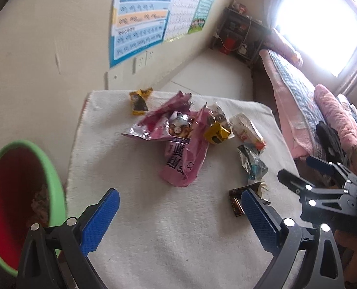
What depth would a depth sensor at the camera report for the dark brown carton near x=236, y=201 (centimeters)? Answer: 22.8 cm.
Determine the distance from pixel x=122, y=173 to the white cloth near x=171, y=241. (in centimeters) Answer: 12.7 cm.
which one is more distant the white cloth near x=171, y=241 or pixel x=282, y=40 Answer: Pixel x=282, y=40.
which is nearer, the bin near x=55, y=180 or pixel x=220, y=182 Answer: The bin near x=55, y=180.
If you measured from the camera, would pixel x=146, y=182 or pixel x=286, y=220 be closer? Answer: Pixel x=286, y=220.
Along the viewing direction, how far away is pixel x=122, y=173 (centimeters)? Answer: 22.4 cm.
